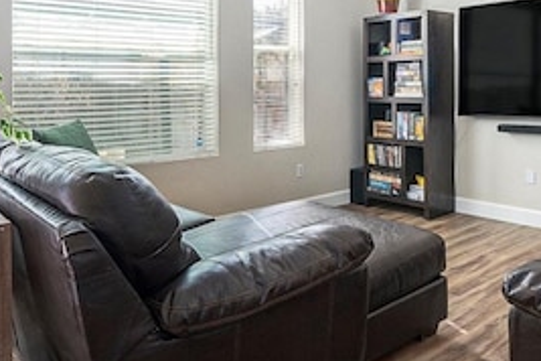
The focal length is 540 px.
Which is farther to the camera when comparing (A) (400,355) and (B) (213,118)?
(B) (213,118)

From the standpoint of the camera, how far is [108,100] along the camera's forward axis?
12.4ft

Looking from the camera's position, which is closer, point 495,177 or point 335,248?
point 335,248

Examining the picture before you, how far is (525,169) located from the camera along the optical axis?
4.22 m

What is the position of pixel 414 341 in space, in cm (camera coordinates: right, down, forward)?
(66, 70, 255)

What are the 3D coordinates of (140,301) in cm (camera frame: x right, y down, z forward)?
(-35, 31, 161)

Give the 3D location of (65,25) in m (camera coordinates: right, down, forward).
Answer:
(-1.32, -1.03, 3.52)

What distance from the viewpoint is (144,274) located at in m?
1.65

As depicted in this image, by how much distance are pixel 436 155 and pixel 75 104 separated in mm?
2840

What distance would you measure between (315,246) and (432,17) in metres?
3.13

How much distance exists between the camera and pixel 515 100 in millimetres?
4087

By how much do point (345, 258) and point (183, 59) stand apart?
2587 millimetres

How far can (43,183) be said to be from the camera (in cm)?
166

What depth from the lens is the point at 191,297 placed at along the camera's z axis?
1633 millimetres

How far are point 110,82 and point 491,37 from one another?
9.75 feet

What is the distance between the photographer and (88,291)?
4.91 feet

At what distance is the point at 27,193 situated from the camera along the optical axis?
1.80 metres

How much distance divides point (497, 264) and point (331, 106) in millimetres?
2098

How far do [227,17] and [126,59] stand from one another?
858 millimetres

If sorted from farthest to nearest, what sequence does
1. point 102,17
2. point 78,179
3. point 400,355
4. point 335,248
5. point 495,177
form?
1. point 495,177
2. point 102,17
3. point 400,355
4. point 335,248
5. point 78,179

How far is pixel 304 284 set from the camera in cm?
183

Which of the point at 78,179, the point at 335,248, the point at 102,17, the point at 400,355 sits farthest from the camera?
the point at 102,17

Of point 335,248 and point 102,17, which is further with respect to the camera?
point 102,17
